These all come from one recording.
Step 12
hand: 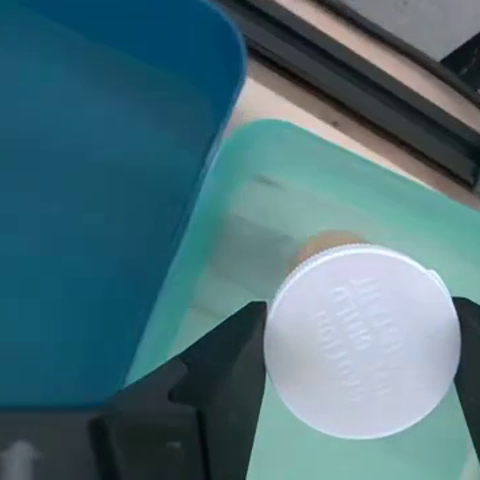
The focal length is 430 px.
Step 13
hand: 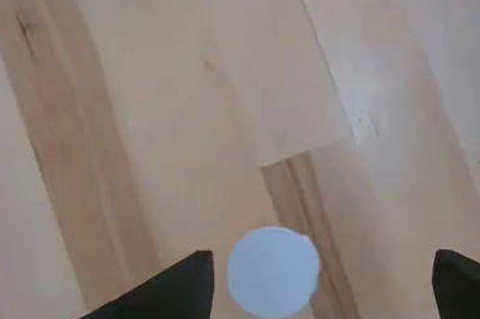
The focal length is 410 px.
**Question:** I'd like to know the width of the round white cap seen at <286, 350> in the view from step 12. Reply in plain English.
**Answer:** It measures about 0.044 m.

